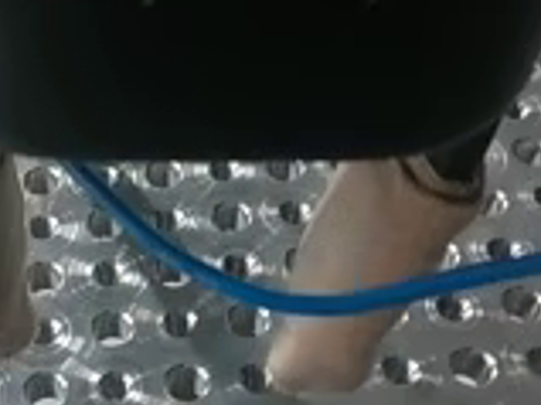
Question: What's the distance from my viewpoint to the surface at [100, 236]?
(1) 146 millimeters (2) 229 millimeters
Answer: 2

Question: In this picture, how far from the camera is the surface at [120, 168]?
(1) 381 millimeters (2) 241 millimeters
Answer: 2

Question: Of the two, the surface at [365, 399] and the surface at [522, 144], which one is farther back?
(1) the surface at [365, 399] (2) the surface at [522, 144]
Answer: 2

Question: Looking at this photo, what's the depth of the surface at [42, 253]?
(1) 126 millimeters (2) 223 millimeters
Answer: 2

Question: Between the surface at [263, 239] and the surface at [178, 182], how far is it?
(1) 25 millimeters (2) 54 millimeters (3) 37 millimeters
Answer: 1

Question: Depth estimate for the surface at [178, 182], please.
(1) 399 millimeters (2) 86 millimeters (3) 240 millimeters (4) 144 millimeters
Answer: 3

